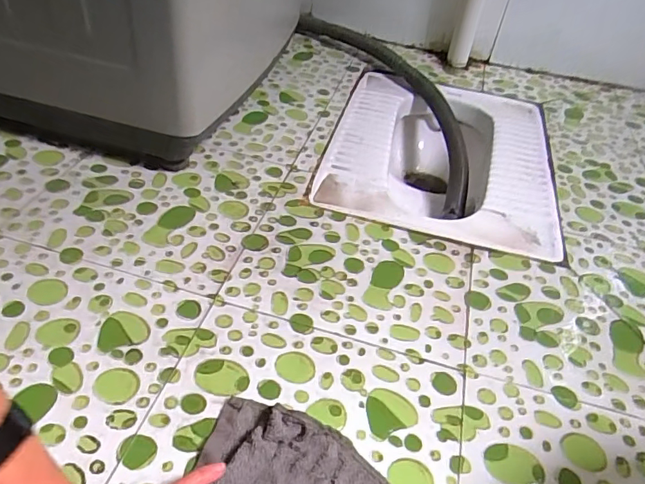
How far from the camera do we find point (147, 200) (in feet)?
2.29

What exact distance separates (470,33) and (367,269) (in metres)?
0.83

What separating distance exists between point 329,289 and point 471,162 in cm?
55.6

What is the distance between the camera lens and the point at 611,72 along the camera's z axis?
1.18 meters

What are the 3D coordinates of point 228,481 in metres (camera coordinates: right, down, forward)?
(-0.079, 0.201, 0.411)

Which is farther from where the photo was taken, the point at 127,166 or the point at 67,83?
the point at 127,166

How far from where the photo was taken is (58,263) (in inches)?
23.26

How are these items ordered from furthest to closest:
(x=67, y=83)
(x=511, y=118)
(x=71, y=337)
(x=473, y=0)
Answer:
1. (x=473, y=0)
2. (x=511, y=118)
3. (x=67, y=83)
4. (x=71, y=337)

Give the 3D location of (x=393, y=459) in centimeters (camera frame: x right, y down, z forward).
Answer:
(6.8, 20.7, 46.5)

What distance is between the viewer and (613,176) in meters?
0.88

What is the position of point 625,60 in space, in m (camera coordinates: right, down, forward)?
(0.717, -0.431, 1.159)

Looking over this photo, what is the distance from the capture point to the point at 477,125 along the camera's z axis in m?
1.06

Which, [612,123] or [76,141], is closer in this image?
[76,141]

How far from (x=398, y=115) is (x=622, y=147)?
44.2 centimetres

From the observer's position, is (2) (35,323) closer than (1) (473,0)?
Yes

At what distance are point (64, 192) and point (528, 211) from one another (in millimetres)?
701

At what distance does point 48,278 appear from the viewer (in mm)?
574

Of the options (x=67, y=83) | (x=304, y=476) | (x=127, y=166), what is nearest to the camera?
(x=304, y=476)

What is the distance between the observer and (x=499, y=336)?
23.13 inches

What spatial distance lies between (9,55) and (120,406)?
500 millimetres

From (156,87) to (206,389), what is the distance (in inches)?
15.66

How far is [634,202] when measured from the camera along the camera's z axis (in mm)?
817

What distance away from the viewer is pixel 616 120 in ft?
3.42
